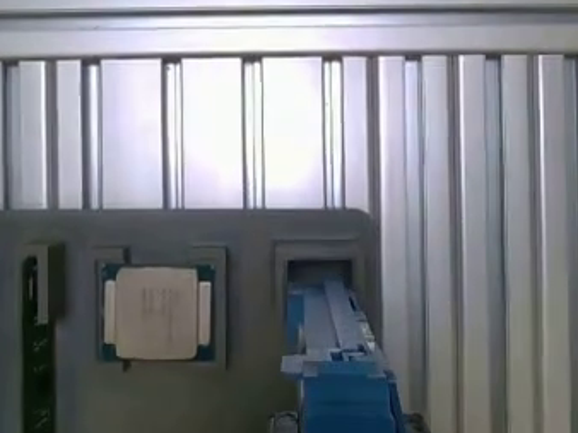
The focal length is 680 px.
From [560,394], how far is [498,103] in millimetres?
146

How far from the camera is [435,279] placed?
33.1cm

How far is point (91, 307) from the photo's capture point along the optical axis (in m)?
0.317

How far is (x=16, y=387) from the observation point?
29.5 centimetres

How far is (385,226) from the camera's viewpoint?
0.331 meters

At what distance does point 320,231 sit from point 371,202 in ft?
0.102

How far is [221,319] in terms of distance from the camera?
0.314 meters

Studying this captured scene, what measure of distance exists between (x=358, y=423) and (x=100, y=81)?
0.840 feet

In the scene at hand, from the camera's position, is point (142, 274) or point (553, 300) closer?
point (142, 274)

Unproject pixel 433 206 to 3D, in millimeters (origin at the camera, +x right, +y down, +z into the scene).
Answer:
(71, -5, 330)

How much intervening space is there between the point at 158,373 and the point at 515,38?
238 millimetres

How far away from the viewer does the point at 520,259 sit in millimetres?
332

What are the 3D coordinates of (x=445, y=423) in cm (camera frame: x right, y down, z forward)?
(7.6, 10.1, 33.4)

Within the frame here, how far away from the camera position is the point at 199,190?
12.93 inches

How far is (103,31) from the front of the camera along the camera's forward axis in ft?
1.064

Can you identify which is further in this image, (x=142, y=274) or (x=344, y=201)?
(x=344, y=201)

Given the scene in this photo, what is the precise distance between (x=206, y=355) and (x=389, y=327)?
0.292 feet

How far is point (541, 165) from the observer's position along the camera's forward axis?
33.1cm

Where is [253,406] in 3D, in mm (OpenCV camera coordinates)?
(-16, 89, 324)

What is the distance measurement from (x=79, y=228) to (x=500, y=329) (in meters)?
0.209

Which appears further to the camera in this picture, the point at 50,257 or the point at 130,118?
the point at 130,118
